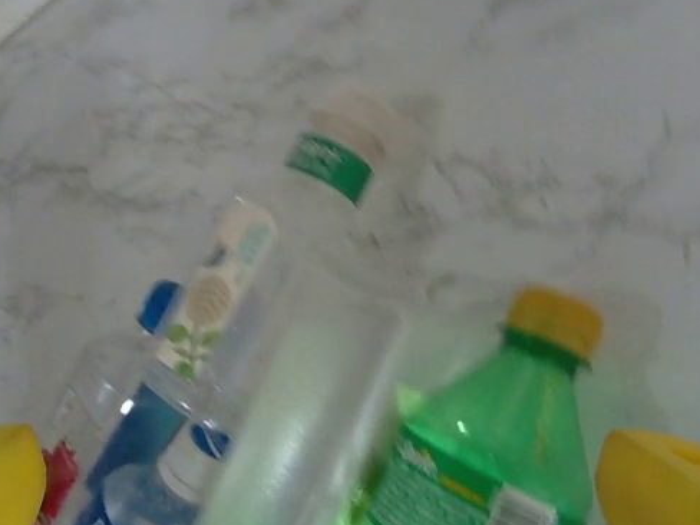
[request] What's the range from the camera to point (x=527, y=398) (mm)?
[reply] Its depth is about 179 millimeters.
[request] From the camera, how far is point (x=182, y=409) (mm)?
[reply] I'd say 227 millimeters.
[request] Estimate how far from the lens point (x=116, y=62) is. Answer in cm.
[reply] Roughly 45.8 centimeters from the viewpoint.
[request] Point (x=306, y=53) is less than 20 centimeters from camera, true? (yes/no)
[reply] no
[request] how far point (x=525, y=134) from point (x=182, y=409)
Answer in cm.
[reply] Around 18.4 centimeters.
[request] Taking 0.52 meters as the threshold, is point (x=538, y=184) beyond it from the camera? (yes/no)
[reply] no
